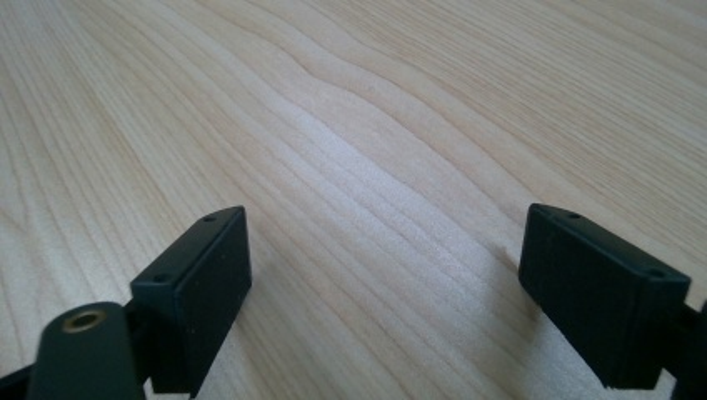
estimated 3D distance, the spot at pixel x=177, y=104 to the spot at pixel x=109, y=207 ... 1.8 inches
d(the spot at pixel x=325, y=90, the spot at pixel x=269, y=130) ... 1.1 inches
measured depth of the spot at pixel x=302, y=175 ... 4.7 inches
